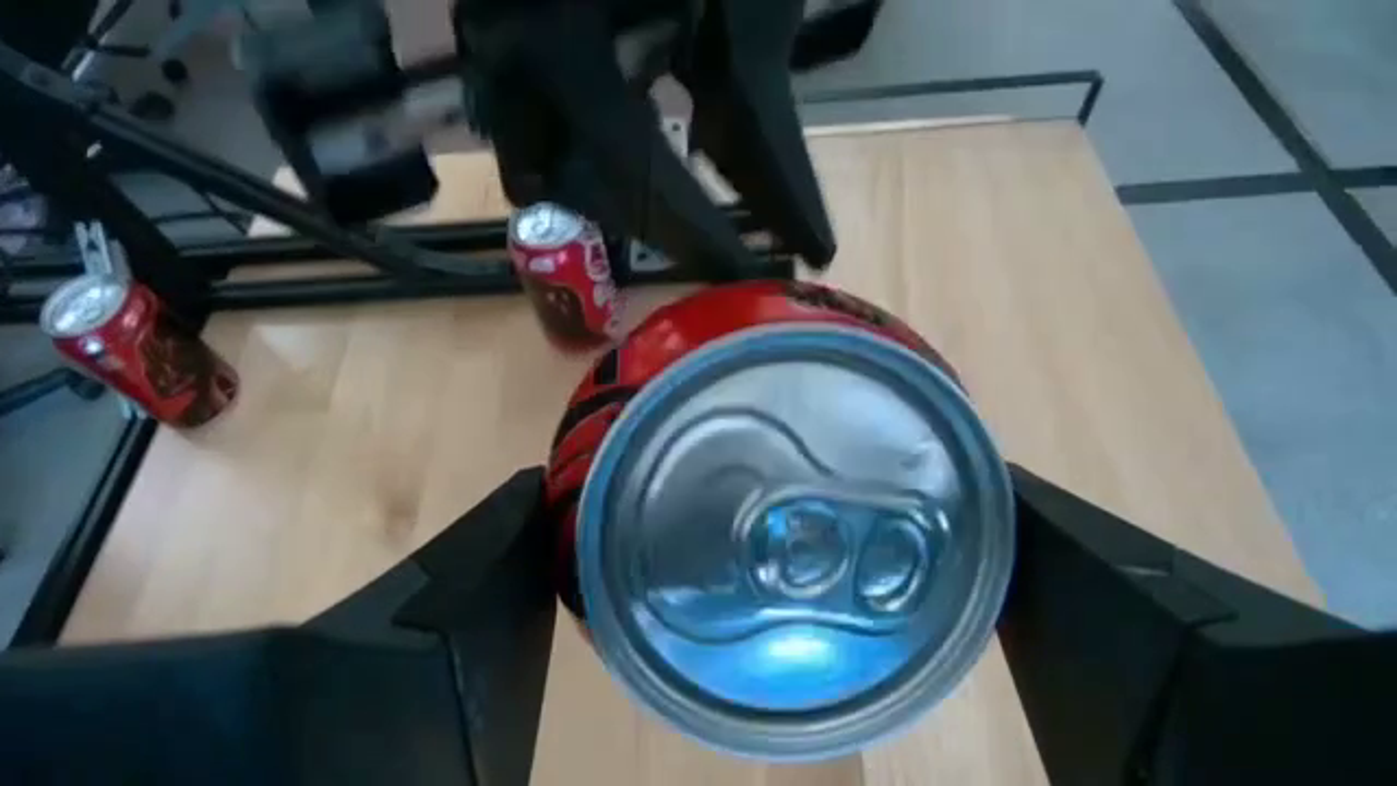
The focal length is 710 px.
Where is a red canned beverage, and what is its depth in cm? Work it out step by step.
Pixel: (114, 328)
Opposite edges: (113, 385), (169, 310)
Span in the image = √((169 − 113)² + (385 − 310)²) = 94 px
Actual span ≈ 6.5 cm
Depth = focal length × actual span / span in the image = 710 × 6.5 / 94 = 49.1 cm
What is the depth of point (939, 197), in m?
0.45
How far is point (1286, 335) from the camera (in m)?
1.59
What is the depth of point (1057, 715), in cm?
8.5
